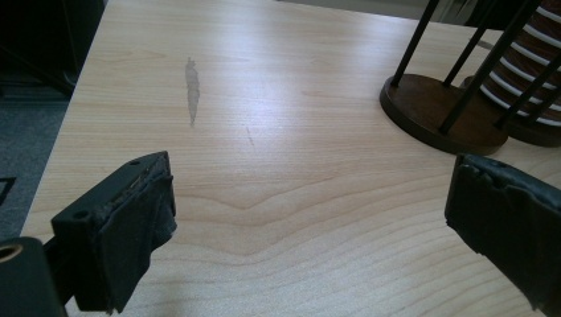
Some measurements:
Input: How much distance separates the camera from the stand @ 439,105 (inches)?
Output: 9.7
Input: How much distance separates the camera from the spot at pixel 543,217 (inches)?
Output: 2.4
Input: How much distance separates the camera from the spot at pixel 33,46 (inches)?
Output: 41.4
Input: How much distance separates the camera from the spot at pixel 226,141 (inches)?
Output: 7.1
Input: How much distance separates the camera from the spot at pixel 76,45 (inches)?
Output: 42.9
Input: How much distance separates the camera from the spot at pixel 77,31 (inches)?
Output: 42.3
